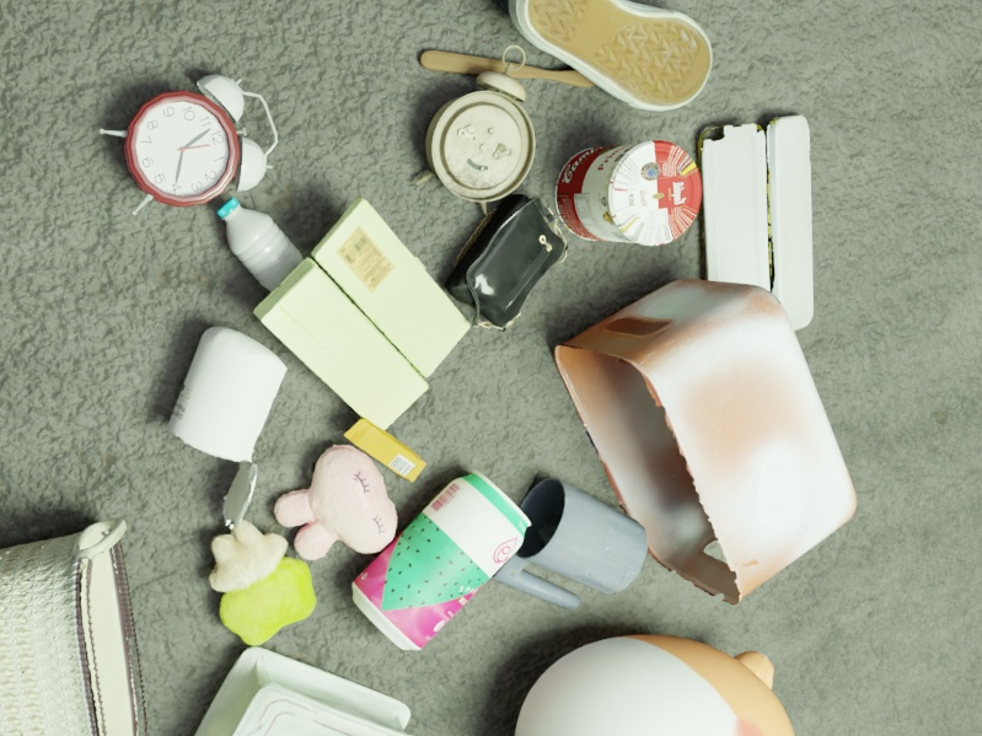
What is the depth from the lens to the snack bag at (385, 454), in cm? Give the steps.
Opposite edges: (351, 426), (420, 473)
Actual size across the line of sight: about 7.7 cm
Size in pixels = sqrt((420 - 351)^2 + (473 - 426)^2) = 83 px
Focal length: about 1130 px
Depth = focal length * actual size / size in pixels = 1130 * 7.7 / 83 = 104.8 cm
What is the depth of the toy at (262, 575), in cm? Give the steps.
Opposite edges: (238, 522), (297, 622)
Actual size across the line of sight: about 10.6 cm
Size in pixels = sqrt((297 - 238)^2 + (622 - 522)^2) = 116 px
Depth = focal length * actual size / size in pixels = 1130 * 10.6 / 116 = 103.3 cm
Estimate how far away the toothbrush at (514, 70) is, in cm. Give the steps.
Opposite edges: (418, 58), (587, 79)
Actual size across the line of sight: about 15.2 cm
Size in pixels = sqrt((587 - 418)^2 + (79 - 58)^2) = 170 px
Depth = focal length * actual size / size in pixels = 1130 * 15.2 / 170 = 101.0 cm
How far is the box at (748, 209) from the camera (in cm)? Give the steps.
Opposite edges: (789, 115), (794, 330)
Actual size across the line of sight: about 20.9 cm
Size in pixels = sqrt((794 - 789)^2 + (330 - 115)^2) = 215 px
Depth = focal length * actual size / size in pixels = 1130 * 20.9 / 215 = 109.8 cm
